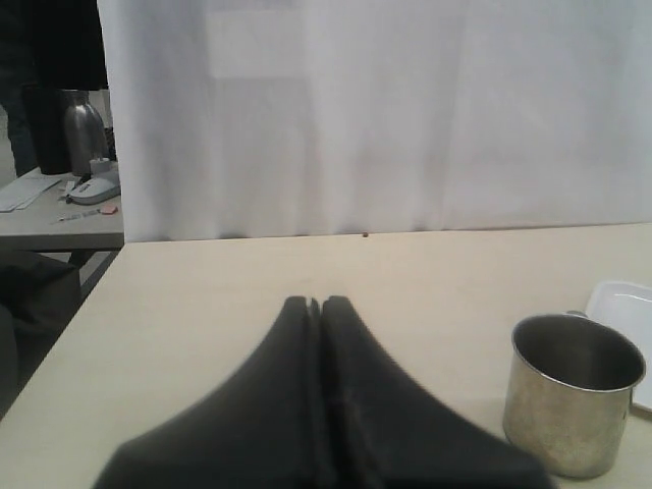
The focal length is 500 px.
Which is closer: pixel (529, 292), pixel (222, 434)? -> pixel (222, 434)
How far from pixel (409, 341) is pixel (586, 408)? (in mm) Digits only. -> 180
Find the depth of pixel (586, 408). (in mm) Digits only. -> 316
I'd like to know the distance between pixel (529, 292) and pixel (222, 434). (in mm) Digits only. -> 544
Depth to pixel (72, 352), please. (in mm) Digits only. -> 465
